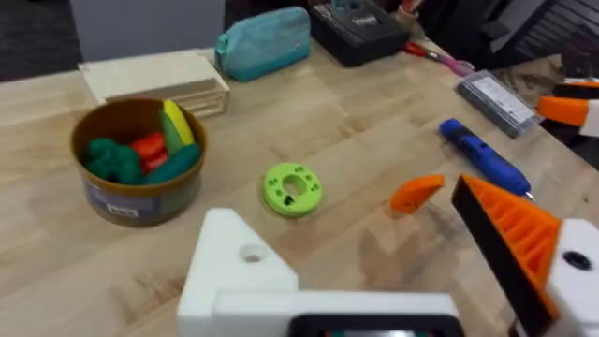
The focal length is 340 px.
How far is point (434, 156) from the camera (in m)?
0.67
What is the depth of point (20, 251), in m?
0.36
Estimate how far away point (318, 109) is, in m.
0.65
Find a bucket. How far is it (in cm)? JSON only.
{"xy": [137, 168], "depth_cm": 38.0}
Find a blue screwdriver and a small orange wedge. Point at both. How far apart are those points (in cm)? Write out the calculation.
Blue screwdriver: at (486, 158), depth ≈ 65.8 cm
Small orange wedge: at (416, 193), depth ≈ 51.4 cm
Gap in the image plane ≈ 19.3 cm
Depth gap = 65.8 - 51.4 = 14.4 cm
Straight-line distance = √(gap in the image plane² + depth gap²) = √(19.3² + 14.4²) = 24.1 cm
